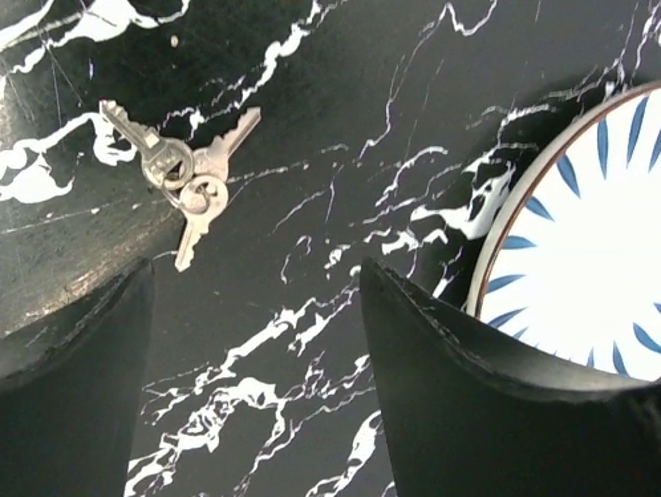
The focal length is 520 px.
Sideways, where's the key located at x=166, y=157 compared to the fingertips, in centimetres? Left: 3.3 centimetres
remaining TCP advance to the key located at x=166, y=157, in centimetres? 4.9 centimetres
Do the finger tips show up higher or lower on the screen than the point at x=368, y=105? Lower
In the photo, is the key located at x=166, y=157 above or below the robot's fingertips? Above
